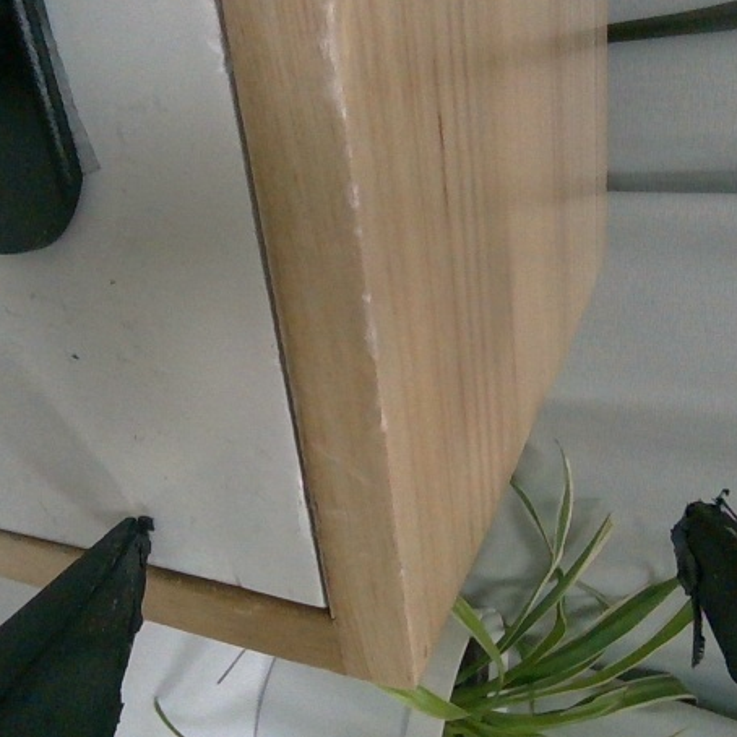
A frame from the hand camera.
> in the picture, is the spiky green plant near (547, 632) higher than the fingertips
No.
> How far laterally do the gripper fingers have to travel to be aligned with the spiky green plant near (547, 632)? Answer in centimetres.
Just about 14.0 cm to the right.
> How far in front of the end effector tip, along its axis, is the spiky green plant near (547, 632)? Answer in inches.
8.9 in ahead.
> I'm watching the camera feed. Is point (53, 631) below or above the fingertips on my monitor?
Point (53, 631) appears below the fingertips in the photo.
